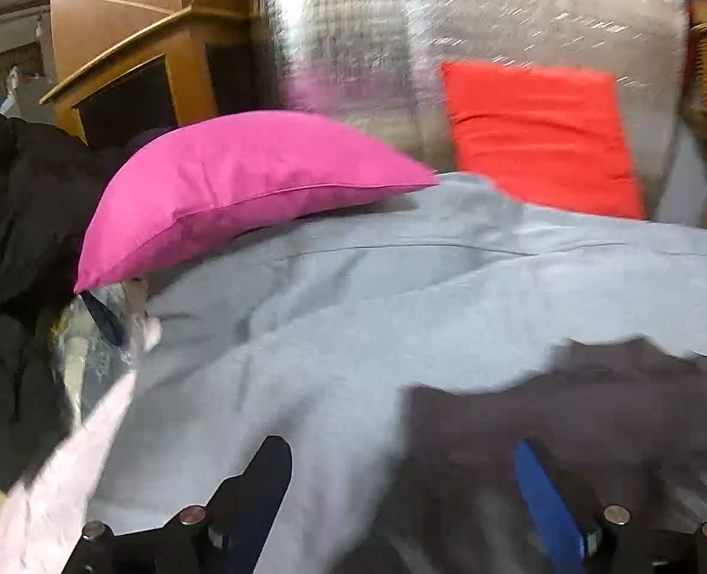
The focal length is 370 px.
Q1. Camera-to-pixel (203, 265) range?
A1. The z-distance from the camera to pixel (203, 265) is 40.6 cm.

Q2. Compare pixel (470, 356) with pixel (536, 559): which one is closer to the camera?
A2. For pixel (470, 356) versus pixel (536, 559), closer to the camera is pixel (536, 559).

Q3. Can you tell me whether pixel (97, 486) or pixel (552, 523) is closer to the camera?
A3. Checking pixel (97, 486) against pixel (552, 523), the one with less depth is pixel (552, 523).

